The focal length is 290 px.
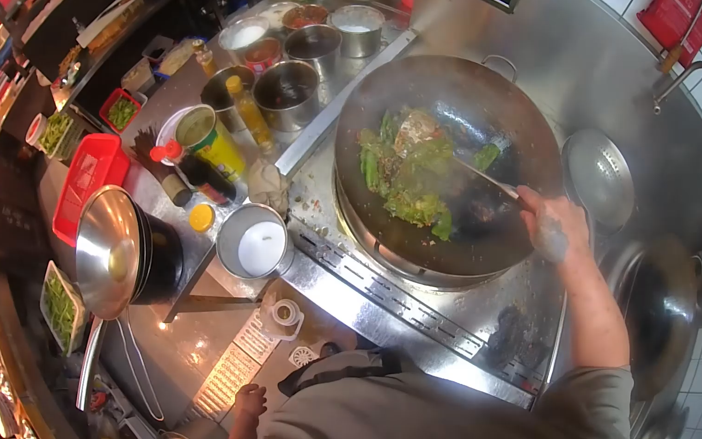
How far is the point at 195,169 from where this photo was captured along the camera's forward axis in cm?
49.8

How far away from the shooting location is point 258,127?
24.11 inches

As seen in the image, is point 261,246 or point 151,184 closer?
point 261,246

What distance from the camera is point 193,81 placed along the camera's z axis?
76.7 cm

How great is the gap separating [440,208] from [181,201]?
630mm

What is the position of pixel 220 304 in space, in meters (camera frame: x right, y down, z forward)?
(-0.500, 0.326, 0.980)

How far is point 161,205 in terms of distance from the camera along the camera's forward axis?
65.2 centimetres

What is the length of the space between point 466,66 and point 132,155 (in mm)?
959

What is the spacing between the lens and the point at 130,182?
699 mm

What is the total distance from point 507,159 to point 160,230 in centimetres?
87.4

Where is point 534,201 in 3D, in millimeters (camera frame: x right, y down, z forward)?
(257, -24, 342)

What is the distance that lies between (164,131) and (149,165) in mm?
103

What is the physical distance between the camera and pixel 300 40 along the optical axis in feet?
2.12

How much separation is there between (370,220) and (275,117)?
0.36 meters

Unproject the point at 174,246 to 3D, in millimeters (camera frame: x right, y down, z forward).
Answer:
(-430, 68, 602)

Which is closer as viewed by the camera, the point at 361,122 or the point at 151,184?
the point at 361,122

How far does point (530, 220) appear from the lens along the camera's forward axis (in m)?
0.38

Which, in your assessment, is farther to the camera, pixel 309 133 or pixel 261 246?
pixel 309 133

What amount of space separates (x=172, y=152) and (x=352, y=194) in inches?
13.43

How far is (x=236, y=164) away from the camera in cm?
65.0

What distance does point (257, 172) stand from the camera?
602 mm
